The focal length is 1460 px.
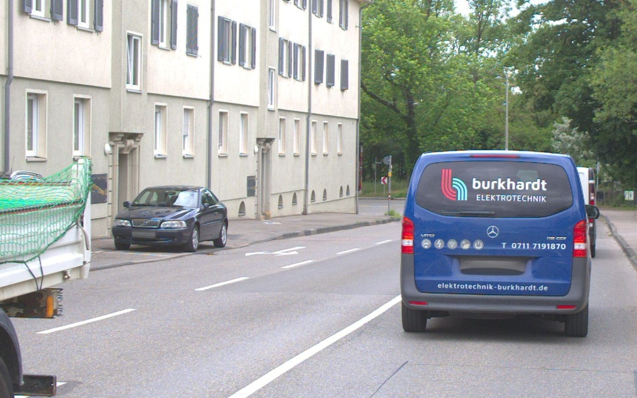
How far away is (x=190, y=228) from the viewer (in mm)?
30718

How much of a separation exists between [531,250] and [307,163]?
45355 mm

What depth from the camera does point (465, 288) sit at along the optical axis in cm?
1354

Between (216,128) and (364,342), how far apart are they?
3107 cm

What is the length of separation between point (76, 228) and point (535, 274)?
6690mm

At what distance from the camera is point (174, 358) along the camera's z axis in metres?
12.4

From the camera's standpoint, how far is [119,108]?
35.6 meters

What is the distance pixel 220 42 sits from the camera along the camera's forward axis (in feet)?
147

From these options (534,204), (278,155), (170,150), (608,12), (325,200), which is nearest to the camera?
(534,204)

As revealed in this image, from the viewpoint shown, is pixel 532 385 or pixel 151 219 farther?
pixel 151 219

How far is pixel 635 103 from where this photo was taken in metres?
61.8

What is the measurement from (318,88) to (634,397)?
50.3m

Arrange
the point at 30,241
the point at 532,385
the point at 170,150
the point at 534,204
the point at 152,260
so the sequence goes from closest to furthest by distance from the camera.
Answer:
the point at 30,241 → the point at 532,385 → the point at 534,204 → the point at 152,260 → the point at 170,150

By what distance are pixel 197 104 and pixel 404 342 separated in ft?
95.3

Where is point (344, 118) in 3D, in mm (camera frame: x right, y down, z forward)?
(1173, -3675, 66824)

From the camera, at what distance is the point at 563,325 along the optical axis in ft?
47.0

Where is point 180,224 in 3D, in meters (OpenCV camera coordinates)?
(-2.89, 0.52, 30.66)

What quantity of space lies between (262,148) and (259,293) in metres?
30.9

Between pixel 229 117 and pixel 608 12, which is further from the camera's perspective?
pixel 608 12

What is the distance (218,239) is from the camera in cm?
3240

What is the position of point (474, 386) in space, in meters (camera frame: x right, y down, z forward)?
(1.16, 1.40, 10.92)

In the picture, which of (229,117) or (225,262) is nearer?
(225,262)

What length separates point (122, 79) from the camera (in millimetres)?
35654
